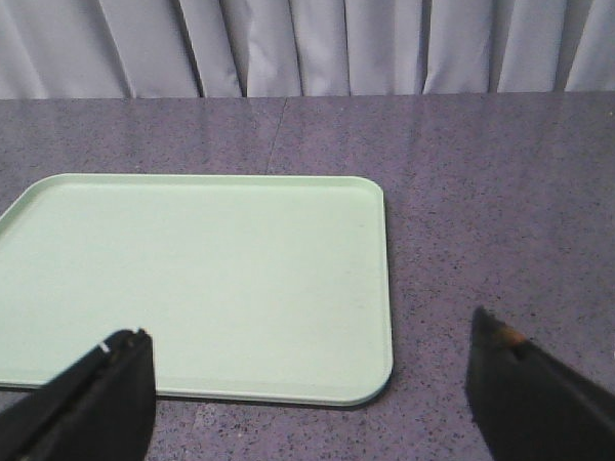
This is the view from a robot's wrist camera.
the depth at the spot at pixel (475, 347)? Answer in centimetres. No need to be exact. 11 centimeters
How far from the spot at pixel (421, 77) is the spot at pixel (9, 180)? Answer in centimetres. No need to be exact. 55 centimeters
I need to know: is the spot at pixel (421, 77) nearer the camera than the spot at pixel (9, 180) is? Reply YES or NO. NO
